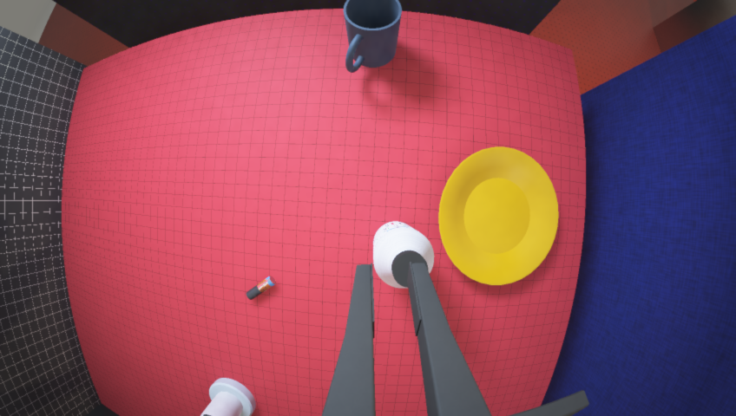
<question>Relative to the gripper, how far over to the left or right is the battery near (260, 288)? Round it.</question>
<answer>That's 0.16m left.</answer>
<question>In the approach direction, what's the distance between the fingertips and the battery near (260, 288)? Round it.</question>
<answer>Looks like 0.17m.</answer>
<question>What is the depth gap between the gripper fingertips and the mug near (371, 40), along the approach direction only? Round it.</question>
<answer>That'd be 0.28m.</answer>
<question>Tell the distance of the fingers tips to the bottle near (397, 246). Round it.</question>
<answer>I estimate 0.14m.</answer>
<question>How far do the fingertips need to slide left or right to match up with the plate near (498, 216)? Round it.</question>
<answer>Roughly 0.18m right.</answer>
